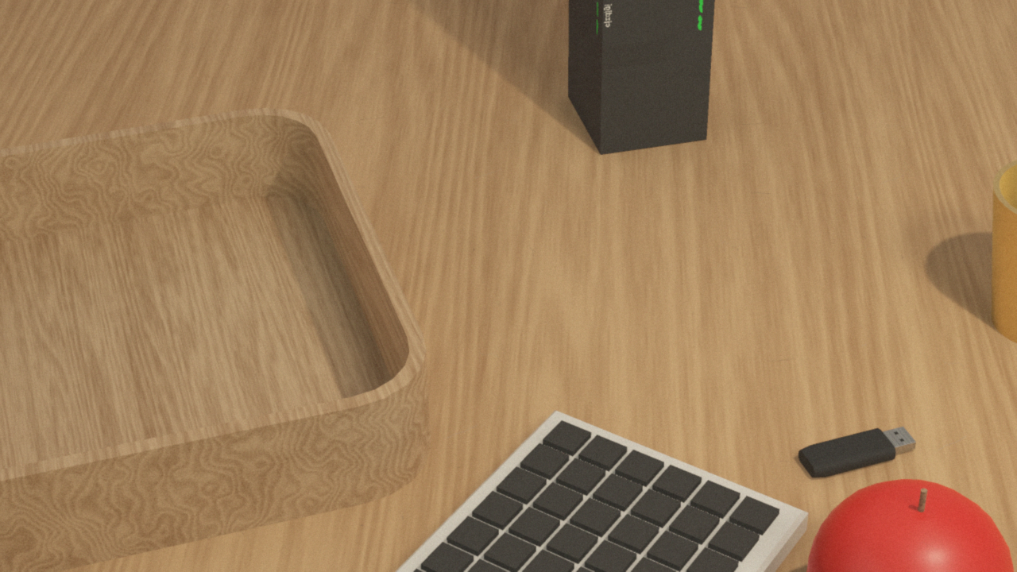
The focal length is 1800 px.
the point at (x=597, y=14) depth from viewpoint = 1008 mm
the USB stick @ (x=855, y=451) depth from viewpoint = 822 mm
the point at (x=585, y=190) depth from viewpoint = 1019 mm
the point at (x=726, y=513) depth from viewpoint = 780 mm
